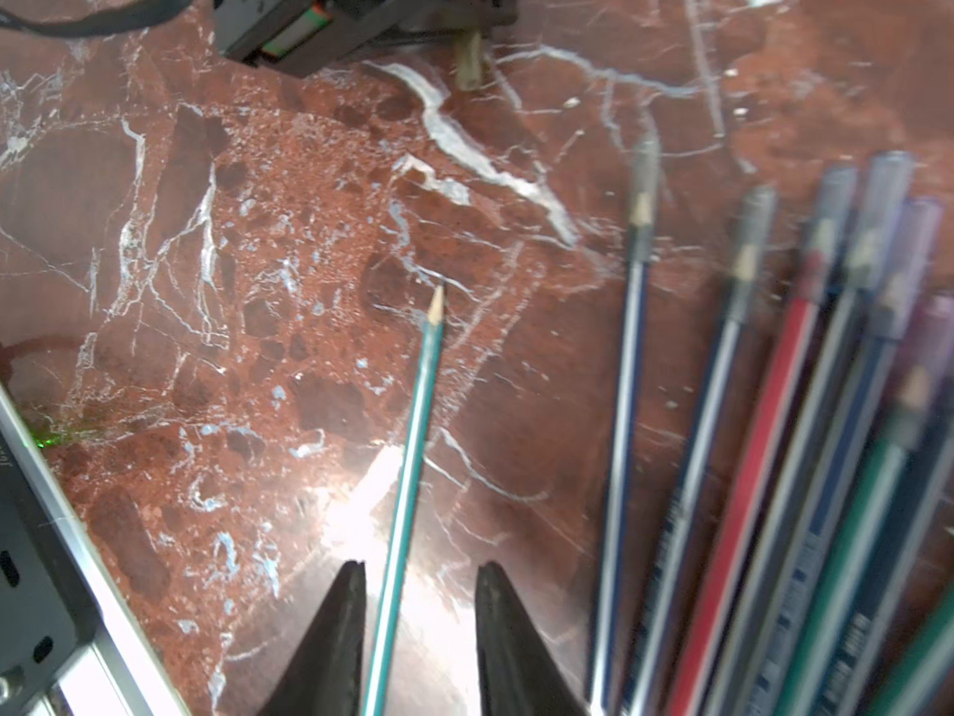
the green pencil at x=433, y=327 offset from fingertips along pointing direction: 8.9 cm
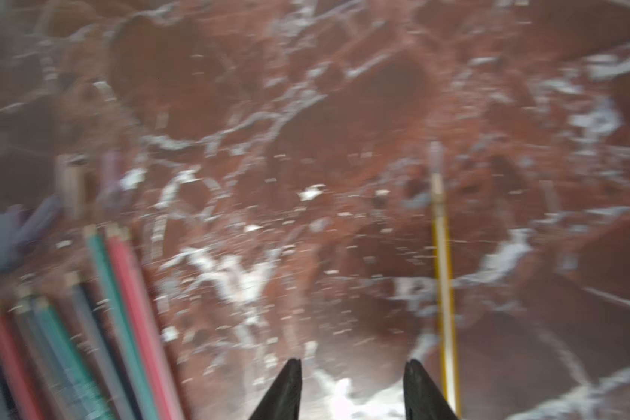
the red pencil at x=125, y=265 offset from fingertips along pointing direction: 10.2 cm
